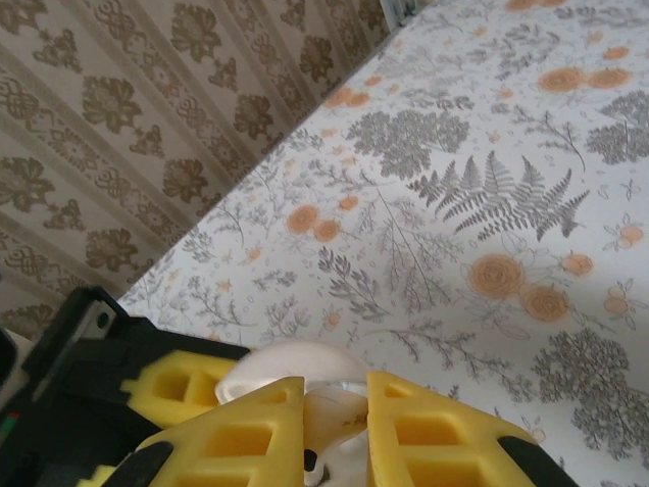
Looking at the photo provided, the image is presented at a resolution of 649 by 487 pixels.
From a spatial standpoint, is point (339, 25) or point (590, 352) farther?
point (339, 25)

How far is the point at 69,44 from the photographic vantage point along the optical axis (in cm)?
44.0

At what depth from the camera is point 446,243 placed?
1.148ft

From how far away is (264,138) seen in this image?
0.637m

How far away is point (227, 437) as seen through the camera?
2.82 inches

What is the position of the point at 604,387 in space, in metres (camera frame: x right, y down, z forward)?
(0.173, 0.089, 0.241)

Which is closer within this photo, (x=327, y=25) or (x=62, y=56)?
(x=62, y=56)

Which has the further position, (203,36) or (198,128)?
(198,128)

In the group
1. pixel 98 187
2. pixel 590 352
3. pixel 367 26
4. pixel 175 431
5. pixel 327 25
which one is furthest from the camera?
pixel 367 26

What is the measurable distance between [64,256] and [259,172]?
279 millimetres

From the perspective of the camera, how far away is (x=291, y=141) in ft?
1.817

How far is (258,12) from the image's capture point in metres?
0.551

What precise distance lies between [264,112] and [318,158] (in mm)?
174

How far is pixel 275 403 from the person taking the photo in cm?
7.6

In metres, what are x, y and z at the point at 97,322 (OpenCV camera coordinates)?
(-0.084, 0.029, 0.147)

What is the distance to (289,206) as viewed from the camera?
472 millimetres

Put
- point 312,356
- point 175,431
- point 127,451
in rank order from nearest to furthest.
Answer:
point 175,431 < point 312,356 < point 127,451

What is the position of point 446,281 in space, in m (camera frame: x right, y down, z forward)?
(0.101, 0.031, 0.329)

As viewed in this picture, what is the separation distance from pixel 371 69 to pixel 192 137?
0.275 meters

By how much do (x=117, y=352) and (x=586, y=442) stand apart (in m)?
0.256

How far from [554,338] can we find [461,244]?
4.14 inches

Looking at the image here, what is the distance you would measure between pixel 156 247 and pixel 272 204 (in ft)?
0.741

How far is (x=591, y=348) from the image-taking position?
0.256m
